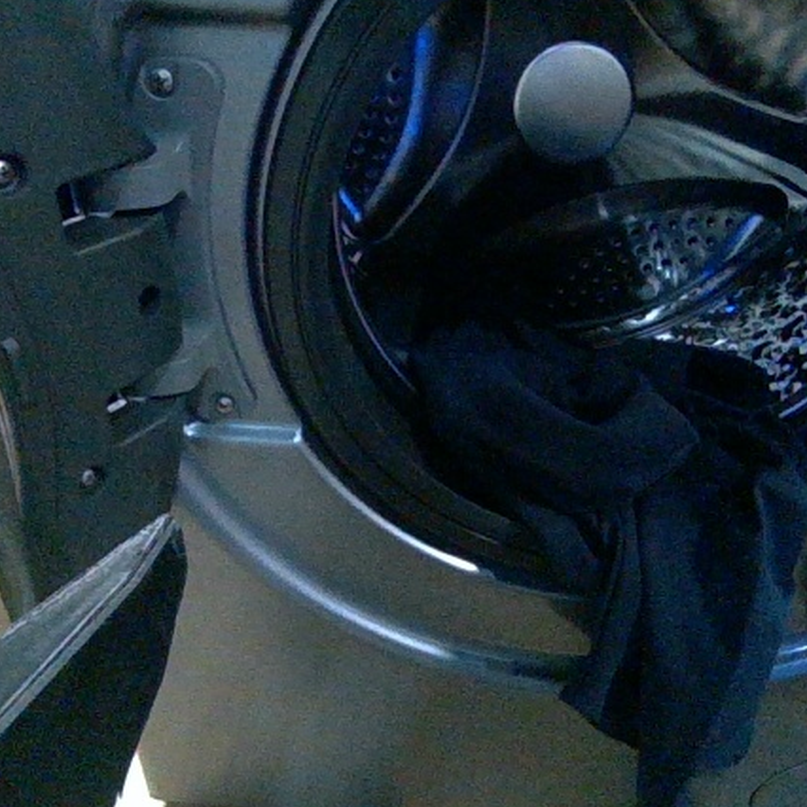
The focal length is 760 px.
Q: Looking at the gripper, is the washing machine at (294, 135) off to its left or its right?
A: left
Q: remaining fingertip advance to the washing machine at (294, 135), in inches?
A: 8.8
